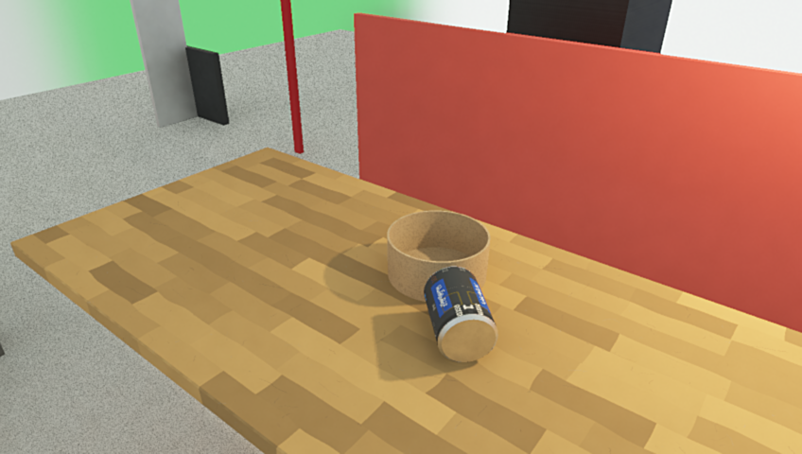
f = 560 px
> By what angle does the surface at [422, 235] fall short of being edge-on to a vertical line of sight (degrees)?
1
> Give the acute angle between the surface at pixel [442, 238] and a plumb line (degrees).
1
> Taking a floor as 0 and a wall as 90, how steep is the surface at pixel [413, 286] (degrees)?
89
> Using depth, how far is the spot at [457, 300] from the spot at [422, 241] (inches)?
10
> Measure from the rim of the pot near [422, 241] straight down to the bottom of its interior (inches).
3
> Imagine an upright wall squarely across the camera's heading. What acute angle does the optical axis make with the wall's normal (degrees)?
30
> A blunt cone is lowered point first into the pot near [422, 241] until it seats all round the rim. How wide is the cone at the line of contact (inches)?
6
